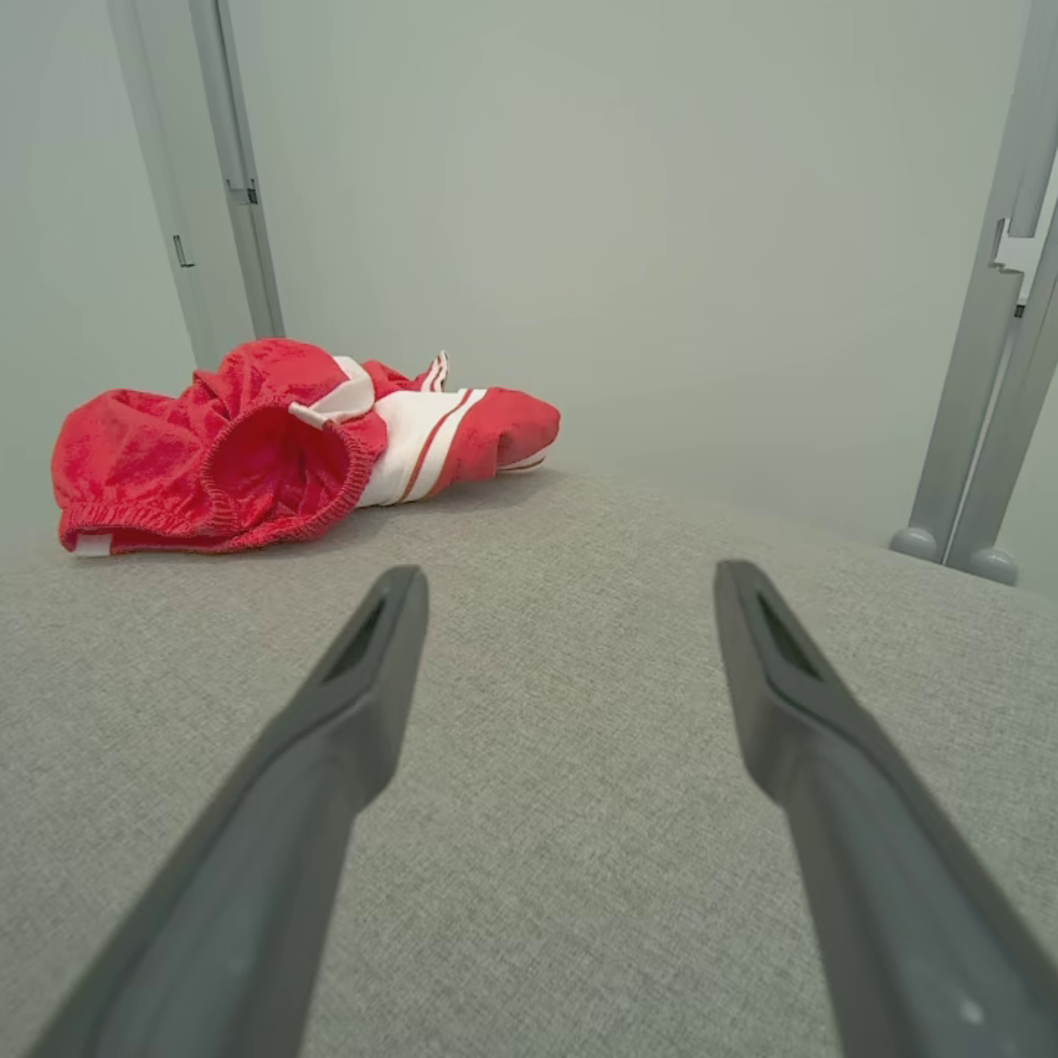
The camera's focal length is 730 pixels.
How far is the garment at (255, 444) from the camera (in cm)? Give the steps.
Physical size ≈ 27.9 cm
Edges: (52, 478), (535, 398)
Size in pixels = √((535 - 52)² + (478 - 398)²) = 490 px
Distance from the camera = focal length · physical size / size in pixels = 730 · 27.9 / 490 = 41.6 cm
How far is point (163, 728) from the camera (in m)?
0.27
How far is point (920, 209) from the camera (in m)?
0.56
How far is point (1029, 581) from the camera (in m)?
0.62
